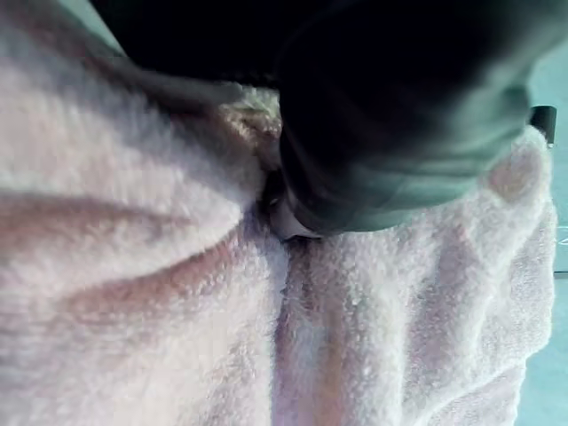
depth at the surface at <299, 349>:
8.8 cm
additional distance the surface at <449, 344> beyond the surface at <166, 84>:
2.3 cm
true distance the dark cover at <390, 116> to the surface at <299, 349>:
7.4 cm
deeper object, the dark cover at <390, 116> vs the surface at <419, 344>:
the surface at <419, 344>
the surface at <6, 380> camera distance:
6.1 cm
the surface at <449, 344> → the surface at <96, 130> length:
13.1 cm
